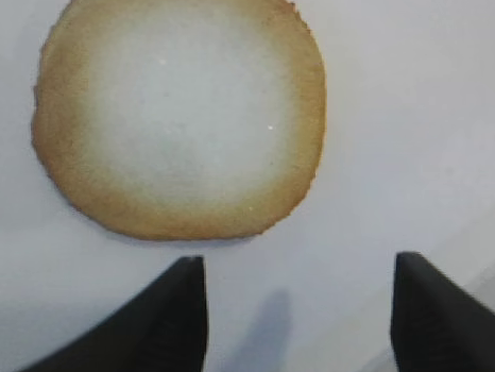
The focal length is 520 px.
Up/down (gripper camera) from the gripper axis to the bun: up
